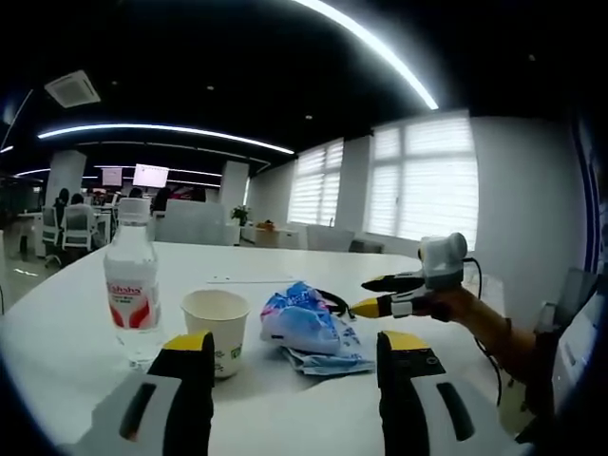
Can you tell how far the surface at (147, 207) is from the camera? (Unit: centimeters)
13.9 cm

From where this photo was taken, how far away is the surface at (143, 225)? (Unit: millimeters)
138 mm

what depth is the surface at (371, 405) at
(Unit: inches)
5.8 in

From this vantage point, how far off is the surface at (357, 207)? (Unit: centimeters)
321.2 cm

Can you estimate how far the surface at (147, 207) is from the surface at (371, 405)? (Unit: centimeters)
29.0 cm

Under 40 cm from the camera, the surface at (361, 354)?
Yes

